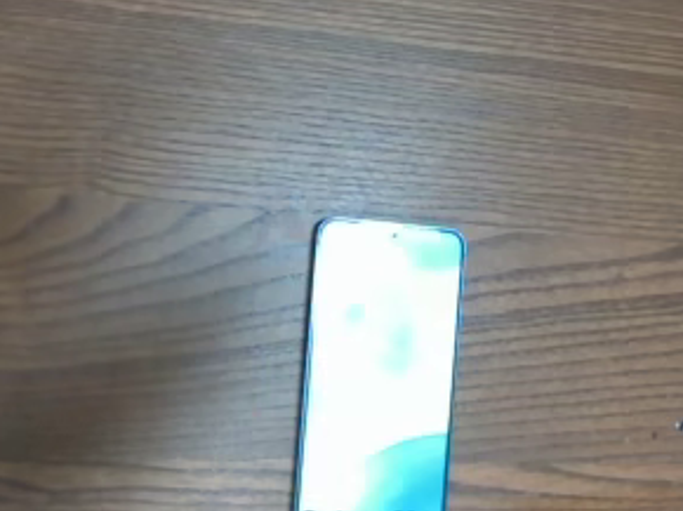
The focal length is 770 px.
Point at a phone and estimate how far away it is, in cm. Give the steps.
Position in the image: (387, 264)
Opposite edges: (306, 381), (451, 392)
Span in the image = √((451 - 306)² + (392 - 381)²) = 145 px
Actual span ≈ 7.3 cm
Depth = focal length × actual span / span in the image = 770 × 7.3 / 145 = 38.8 cm
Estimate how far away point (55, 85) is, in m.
0.354
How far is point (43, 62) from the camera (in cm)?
35.3
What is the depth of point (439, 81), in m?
0.395
